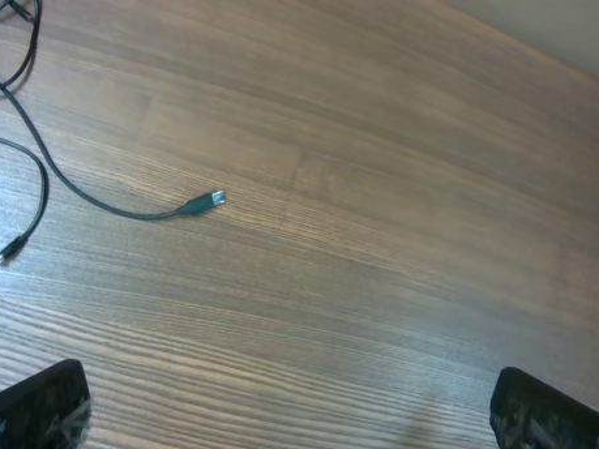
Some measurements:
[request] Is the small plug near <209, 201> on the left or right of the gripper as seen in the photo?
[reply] left
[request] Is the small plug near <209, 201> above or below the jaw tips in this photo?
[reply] above
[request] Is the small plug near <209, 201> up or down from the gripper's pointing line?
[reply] down
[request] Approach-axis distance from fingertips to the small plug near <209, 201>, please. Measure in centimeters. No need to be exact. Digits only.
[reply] 32
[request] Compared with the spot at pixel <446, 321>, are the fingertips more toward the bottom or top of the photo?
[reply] bottom
